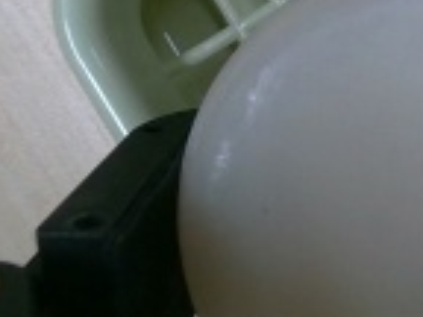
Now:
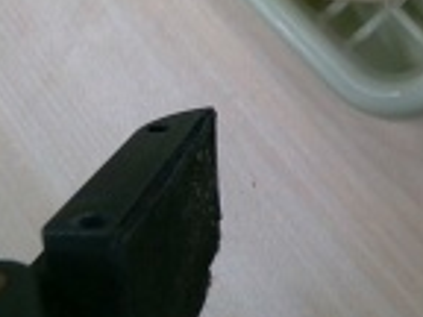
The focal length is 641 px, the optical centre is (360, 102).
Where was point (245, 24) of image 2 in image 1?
hidden
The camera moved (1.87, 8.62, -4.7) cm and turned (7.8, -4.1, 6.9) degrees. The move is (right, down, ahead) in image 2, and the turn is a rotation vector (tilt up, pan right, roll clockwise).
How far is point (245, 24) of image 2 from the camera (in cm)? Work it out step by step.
In image 1: hidden, so can't triangulate
Estimated depth ≈ 18.5 cm
